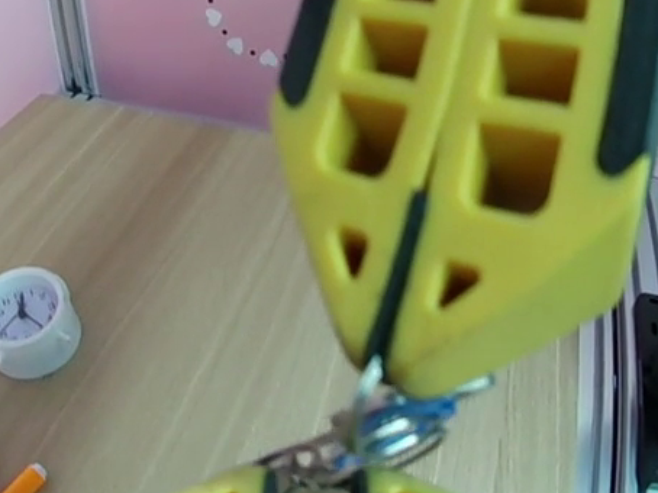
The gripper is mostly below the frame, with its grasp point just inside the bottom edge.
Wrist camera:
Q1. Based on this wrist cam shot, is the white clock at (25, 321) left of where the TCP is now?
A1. yes

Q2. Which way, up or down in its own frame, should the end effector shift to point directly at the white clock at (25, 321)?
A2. down

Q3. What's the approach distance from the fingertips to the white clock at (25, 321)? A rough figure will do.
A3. 28 centimeters

